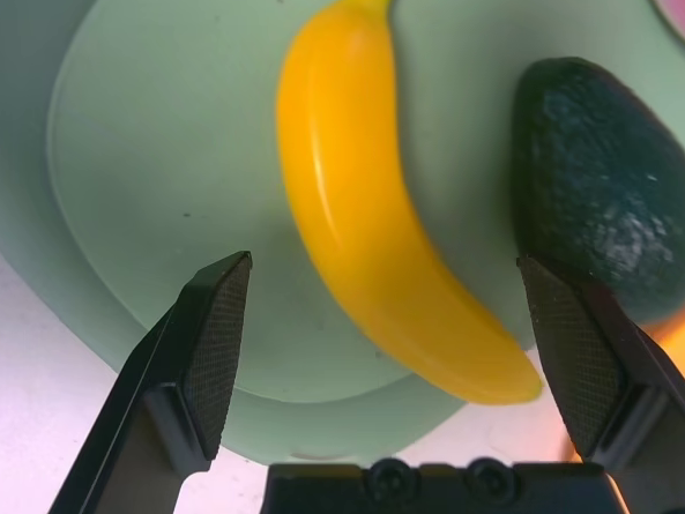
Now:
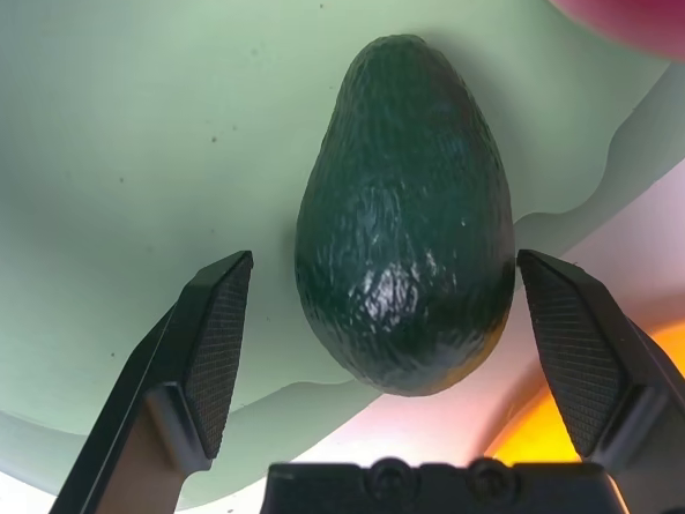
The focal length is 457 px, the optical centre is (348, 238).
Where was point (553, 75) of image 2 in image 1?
[661, 103]
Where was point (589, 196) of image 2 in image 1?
hidden
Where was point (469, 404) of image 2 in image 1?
hidden
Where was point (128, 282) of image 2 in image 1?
[320, 277]
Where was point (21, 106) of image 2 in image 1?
[243, 116]
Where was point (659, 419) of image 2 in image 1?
on the gripper
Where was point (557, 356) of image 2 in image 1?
on the gripper
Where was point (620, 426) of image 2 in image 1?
on the gripper
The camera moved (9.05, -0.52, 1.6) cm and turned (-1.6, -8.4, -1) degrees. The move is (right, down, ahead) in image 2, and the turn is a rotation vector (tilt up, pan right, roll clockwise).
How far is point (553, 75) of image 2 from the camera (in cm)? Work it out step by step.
In image 1: (661, 103)
Lens distortion: small
Corrected for the turn = (661, 103) rotated by (1.6, 8.4, 1) degrees = (778, 78)
Shift in x = 778 − 553 = 225 px
Pixels from centre = 778 − 348 = 430 px
Depth = (focal length × move right − pixels from centre × move ahead) / shift = (457 × 9.05 − 430 × 1.6) / 225 = (4135.85 − 688) / 225 = 3447.85 / 225 = 15.3 cm
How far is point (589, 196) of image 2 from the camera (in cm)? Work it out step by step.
In image 1: hidden, so can't triangulate
Depth by eye ≈ 16.3 cm
